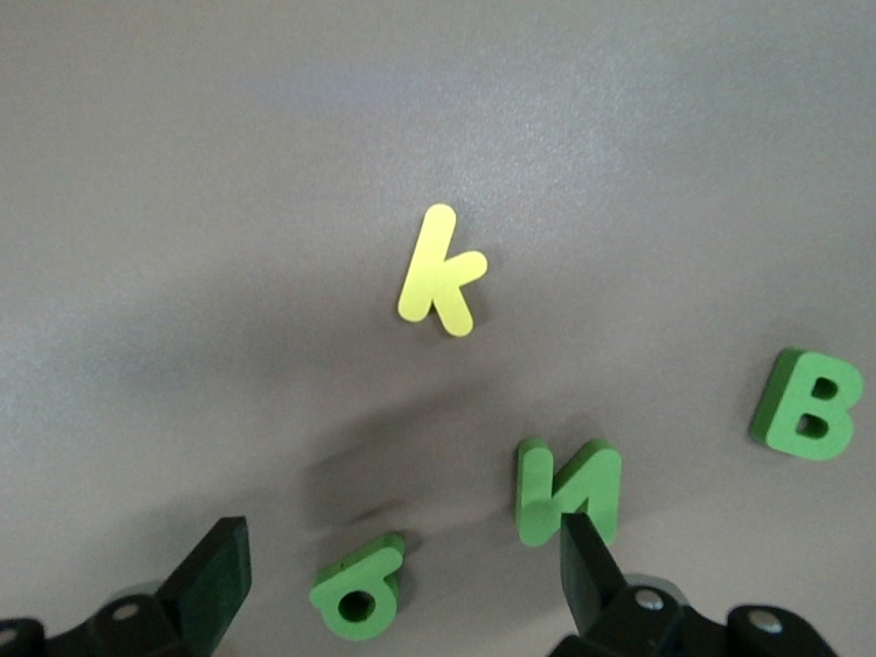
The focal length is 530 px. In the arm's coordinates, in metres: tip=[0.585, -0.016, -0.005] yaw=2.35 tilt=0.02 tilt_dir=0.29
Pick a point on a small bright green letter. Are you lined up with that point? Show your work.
Small bright green letter: pixel (801, 418)
Spot straight below the gripper: (406, 520)
Error right in the picture ≈ 0.122 m
Error up in the picture ≈ 0.033 m
Picture right, in the arm's axes = (cos(yaw), sin(yaw)) = (cos(2.35), sin(2.35)) = (-0.703, 0.711)
Picture up, in the arm's axes = (-sin(yaw), cos(yaw)) = (-0.711, -0.703)
Move = error right · picture right + error up · picture up = 0.122 · (-0.703, 0.711) + 0.033 · (-0.711, -0.703) = (-0.109, 0.064) m
New position = tip + move = (0.585, -0.016) + (-0.109, 0.064) = (0.476, 0.048) m
Length of the move = √((-0.109)² + 0.064²) = 0.126 m
Lined up (within 0.02 m)? 0.126 ≥ 0.02, so no
